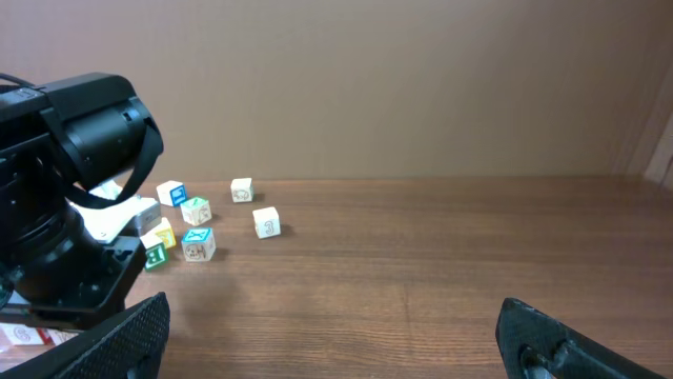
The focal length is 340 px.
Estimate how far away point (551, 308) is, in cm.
33.6
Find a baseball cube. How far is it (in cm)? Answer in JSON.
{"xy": [200, 247], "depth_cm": 41.1}
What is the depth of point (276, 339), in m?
0.311
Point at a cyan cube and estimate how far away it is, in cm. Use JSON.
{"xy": [171, 191], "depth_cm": 54.3}
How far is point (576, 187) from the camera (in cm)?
58.1
